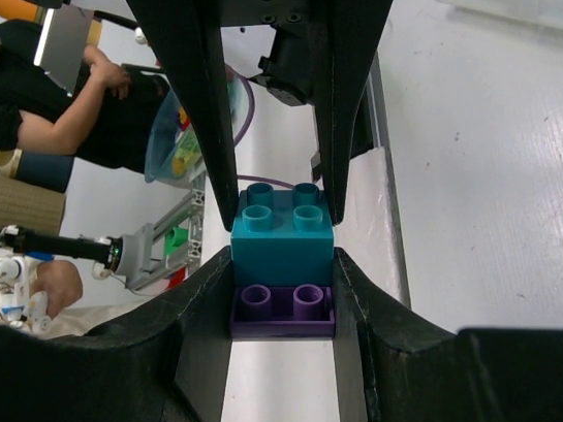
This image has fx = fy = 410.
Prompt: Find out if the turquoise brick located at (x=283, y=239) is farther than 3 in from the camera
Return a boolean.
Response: true

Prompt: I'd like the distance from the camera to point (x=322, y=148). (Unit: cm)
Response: about 13.8 cm

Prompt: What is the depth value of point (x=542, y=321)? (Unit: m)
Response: about 0.300 m

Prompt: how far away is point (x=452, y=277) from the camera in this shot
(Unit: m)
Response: about 0.370 m

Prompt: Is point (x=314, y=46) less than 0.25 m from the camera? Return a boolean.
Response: true

